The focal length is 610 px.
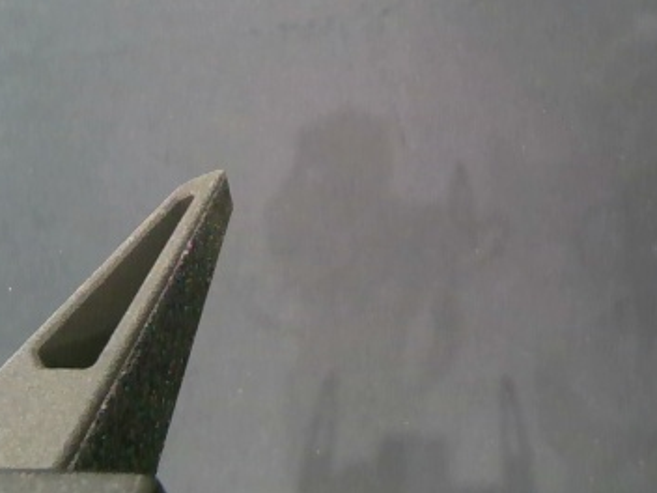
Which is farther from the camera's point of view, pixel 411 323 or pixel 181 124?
pixel 181 124

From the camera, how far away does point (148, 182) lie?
415mm

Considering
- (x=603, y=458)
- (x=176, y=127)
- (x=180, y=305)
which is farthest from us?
(x=176, y=127)

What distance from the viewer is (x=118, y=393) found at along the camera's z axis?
0.264 feet

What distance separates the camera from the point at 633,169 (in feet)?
1.249

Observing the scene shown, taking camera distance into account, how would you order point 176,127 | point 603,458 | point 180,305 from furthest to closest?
point 176,127
point 603,458
point 180,305

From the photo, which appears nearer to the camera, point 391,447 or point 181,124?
point 391,447

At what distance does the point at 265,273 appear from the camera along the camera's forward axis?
1.287ft

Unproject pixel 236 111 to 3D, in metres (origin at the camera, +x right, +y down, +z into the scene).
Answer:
(-0.062, -0.093, 0.422)

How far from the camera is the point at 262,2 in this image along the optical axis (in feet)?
1.445

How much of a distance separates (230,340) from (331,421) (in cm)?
7.8

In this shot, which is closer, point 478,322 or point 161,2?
point 478,322

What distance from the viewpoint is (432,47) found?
41.8cm

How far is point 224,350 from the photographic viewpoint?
38.4cm

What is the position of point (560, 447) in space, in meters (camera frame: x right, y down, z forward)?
(0.136, 0.118, 0.347)

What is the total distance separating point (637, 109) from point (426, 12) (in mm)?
165

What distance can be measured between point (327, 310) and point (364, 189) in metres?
0.082

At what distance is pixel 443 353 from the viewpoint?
36.8cm

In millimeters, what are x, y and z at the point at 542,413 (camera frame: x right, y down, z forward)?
(127, 100, 353)

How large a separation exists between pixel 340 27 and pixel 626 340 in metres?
0.287

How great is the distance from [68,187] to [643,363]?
0.383 metres

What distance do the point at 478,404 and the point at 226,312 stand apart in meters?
0.163

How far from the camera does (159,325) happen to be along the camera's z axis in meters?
0.093
